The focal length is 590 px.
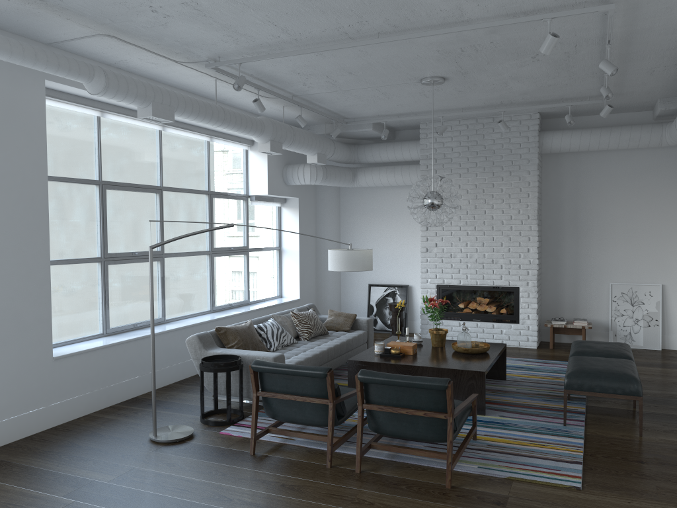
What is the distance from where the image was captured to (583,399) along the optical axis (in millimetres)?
5603

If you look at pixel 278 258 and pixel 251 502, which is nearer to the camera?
pixel 251 502

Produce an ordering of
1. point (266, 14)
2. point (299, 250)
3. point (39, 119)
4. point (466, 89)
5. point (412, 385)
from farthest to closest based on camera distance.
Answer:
point (299, 250)
point (466, 89)
point (39, 119)
point (266, 14)
point (412, 385)

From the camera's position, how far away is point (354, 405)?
462 cm

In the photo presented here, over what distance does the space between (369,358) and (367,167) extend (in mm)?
4594

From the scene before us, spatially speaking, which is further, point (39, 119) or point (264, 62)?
point (264, 62)

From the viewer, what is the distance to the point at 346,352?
22.0ft

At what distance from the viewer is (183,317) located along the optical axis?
279 inches

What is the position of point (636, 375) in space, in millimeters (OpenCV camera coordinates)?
(2434, 991, 4791)

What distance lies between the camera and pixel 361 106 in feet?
24.6

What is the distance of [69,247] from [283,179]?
13.4 m

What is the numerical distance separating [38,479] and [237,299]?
36.5 metres

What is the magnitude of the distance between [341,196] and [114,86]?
5.44 meters

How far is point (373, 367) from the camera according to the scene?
5.55 metres

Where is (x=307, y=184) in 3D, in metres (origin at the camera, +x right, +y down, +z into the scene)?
(-0.49, -1.11, 9.38)

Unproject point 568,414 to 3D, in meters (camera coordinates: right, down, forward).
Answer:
(2.03, 1.41, 5.17)

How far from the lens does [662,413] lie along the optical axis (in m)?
5.20

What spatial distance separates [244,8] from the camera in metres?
4.14

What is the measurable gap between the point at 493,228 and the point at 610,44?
147 inches

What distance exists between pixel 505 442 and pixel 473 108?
15.1 feet

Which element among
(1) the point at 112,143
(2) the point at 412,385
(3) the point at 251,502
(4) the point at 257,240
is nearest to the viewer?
(3) the point at 251,502

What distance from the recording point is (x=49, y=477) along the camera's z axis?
13.0 feet

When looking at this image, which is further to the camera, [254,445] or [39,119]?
[39,119]
